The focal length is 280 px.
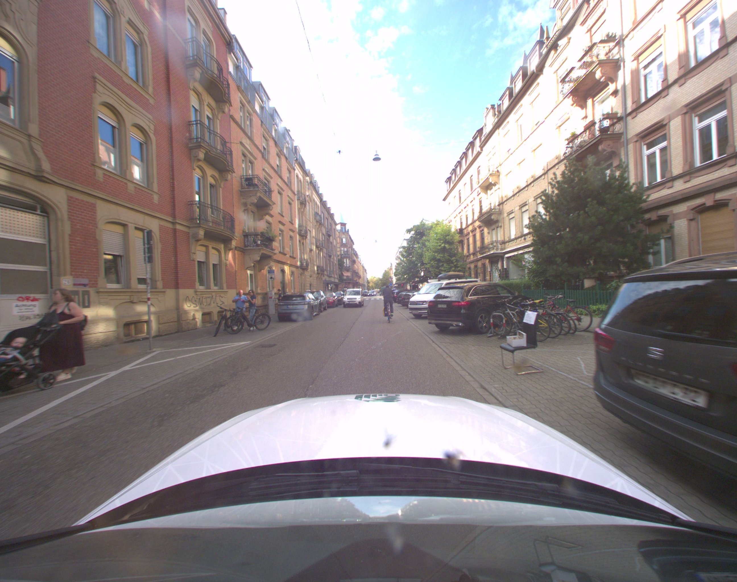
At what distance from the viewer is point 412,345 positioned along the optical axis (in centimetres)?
746

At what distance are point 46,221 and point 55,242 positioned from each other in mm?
552

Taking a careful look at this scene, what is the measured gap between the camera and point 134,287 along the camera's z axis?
9.17 metres

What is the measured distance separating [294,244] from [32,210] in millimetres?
20603

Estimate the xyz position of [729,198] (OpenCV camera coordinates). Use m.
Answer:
(11.88, -3.00, 9.21)

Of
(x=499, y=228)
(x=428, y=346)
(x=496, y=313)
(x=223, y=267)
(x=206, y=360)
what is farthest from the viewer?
(x=499, y=228)

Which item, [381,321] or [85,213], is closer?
[85,213]

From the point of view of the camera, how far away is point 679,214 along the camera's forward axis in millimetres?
10756

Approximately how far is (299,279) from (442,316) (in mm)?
22159

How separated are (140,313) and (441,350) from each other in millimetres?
9978

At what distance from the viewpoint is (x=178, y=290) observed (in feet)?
36.5

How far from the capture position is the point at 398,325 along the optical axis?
12.0 m

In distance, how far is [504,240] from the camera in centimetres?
2518

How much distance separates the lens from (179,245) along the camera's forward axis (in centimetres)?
1123

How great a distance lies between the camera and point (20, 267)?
6447 millimetres

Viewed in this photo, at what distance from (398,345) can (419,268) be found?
3584 cm

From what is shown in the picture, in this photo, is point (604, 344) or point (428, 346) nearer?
point (604, 344)

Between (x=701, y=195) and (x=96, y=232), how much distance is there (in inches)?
793

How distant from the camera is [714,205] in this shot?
31.7 feet

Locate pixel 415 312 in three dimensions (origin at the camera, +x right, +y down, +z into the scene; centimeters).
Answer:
(220, 119, 1437)

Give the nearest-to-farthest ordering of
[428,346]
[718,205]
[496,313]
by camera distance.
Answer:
1. [428,346]
2. [496,313]
3. [718,205]

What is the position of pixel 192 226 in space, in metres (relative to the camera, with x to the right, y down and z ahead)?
(-7.71, -2.67, 11.76)

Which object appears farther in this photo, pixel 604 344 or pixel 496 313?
pixel 496 313
